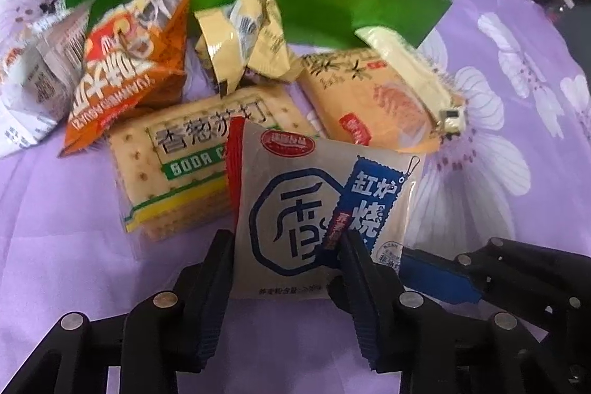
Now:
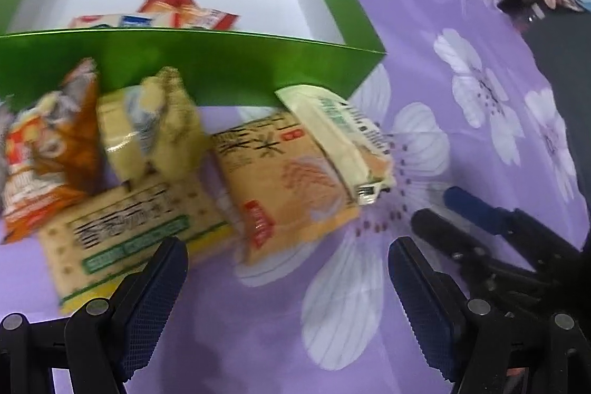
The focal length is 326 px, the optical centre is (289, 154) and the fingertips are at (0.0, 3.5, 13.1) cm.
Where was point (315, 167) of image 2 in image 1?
[401, 92]
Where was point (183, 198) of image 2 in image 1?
[276, 111]
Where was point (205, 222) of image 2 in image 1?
[299, 134]
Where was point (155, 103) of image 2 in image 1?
[254, 11]
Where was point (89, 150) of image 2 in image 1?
[176, 59]
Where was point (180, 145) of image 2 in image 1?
[280, 52]
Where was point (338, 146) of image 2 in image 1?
[419, 77]
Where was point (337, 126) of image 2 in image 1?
[416, 60]
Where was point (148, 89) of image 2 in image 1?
[246, 1]
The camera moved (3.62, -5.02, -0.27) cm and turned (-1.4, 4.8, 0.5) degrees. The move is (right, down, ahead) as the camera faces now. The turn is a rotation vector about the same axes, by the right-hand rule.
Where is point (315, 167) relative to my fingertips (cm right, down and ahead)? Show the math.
Same point in image 1: (401, 92)
Lens distortion: small
With the camera's turn undone = (401, 92) rotated by (1.4, -4.8, -0.5) degrees = (371, 84)
Shift in y = 84 - 167 = -83 px
Pixels from centre = 84 - 154 = -70 px
Depth = (focal length × move down - pixels from centre × move ahead) / shift = (326 × (-5.02) - (-70) × (-0.27)) / (-83) = (-1636.52 - 18.9) / (-83) = -1655.42 / (-83) = 19.9 cm
Right of the camera = (x - centre x) × depth / focal length = (315 - 289) × 19.9 / 326 = 1.6 cm
Down from the camera = (y - centre y) × depth / focal length = (167 - 154) × 19.9 / 326 = 0.8 cm
Offset = (right, down, depth) - fingertips = (1.6, 0.8, 19.9) - (0.0, 3.5, 13.1) = (1.6, -2.7, 6.8) cm
If I closed now, would that point be between the fingertips? no
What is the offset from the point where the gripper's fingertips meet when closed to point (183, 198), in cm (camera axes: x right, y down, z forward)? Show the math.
Same point in image 1: (276, 111)
Lens distortion: small
With the camera's turn undone = (276, 111) rotated by (1.4, -4.8, -0.5) degrees = (248, 103)
Shift in y = 103 - 198 = -95 px
Pixels from centre = 103 - 154 = -51 px
Depth = (focal length × move down - pixels from centre × move ahead) / shift = (326 × (-5.02) - (-51) × (-0.27)) / (-95) = (-1636.52 - 13.77) / (-95) = -1650.29 / (-95) = 17.4 cm
Right of the camera ≈ -5.9 cm
Down from the camera ≈ 2.4 cm
Offset = (right, down, depth) - fingertips = (-5.9, 2.4, 17.4) - (0.0, 3.5, 13.1) = (-5.9, -1.1, 4.3) cm
If I closed now, would that point be between the fingertips? no
